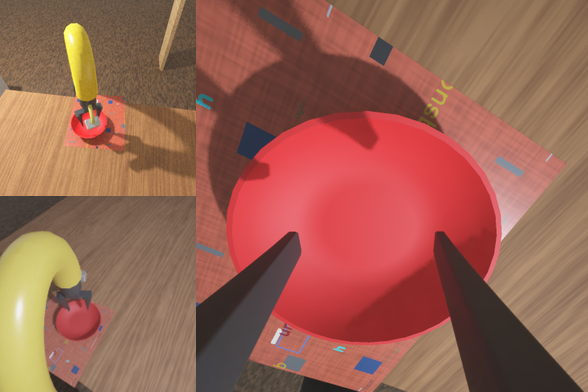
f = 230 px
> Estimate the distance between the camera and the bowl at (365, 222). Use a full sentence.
The bowl at (365, 222) appears at a camera distance of 16.0 centimetres.
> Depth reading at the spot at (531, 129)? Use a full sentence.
From the lens, the spot at (531, 129) is about 14.5 centimetres away.
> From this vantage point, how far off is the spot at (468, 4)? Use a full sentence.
The distance from the camera to the spot at (468, 4) comes out to 11.9 centimetres.
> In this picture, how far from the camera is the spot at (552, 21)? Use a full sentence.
The range from the camera to the spot at (552, 21) is 12.4 centimetres.
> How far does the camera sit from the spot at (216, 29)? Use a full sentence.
Seen from the camera, the spot at (216, 29) lies at a depth of 11.7 centimetres.
